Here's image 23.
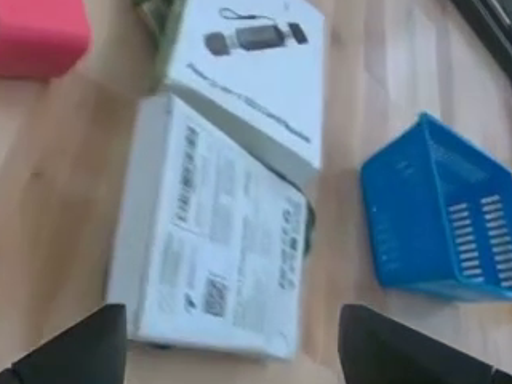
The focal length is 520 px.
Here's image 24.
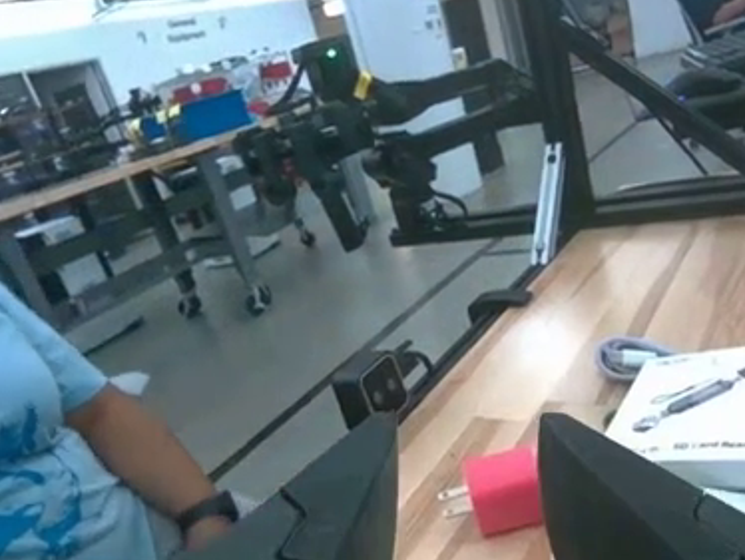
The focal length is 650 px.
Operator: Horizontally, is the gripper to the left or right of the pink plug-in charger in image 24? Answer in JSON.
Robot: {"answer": "left"}
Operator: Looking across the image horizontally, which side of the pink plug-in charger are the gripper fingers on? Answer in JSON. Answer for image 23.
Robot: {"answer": "right"}
